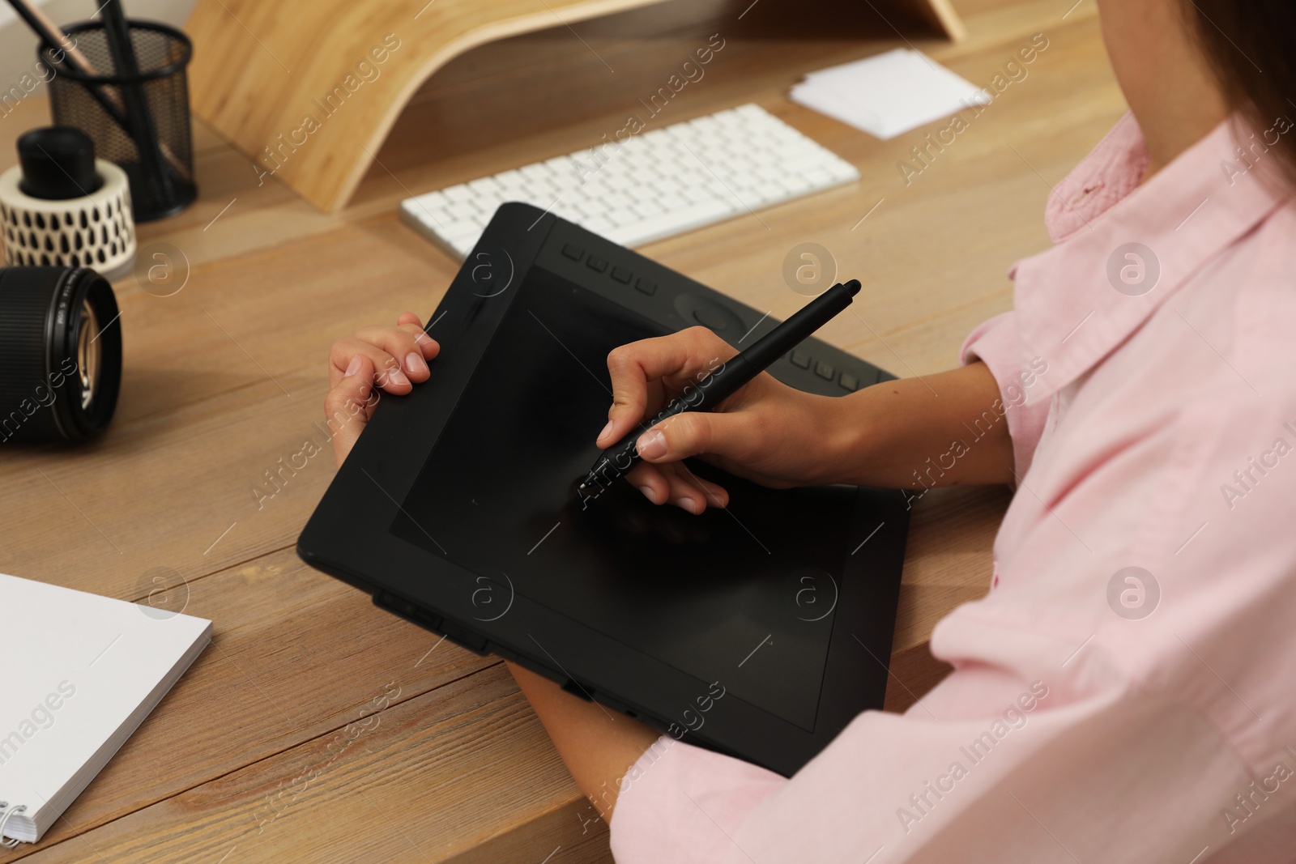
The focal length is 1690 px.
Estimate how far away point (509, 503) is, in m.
0.67
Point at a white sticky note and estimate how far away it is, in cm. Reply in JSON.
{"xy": [888, 92], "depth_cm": 107.0}
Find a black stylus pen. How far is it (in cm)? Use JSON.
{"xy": [722, 382], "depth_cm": 70.3}
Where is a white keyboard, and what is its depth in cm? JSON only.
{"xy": [645, 183], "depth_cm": 94.9}
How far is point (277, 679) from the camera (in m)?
0.67
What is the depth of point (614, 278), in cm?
77.9
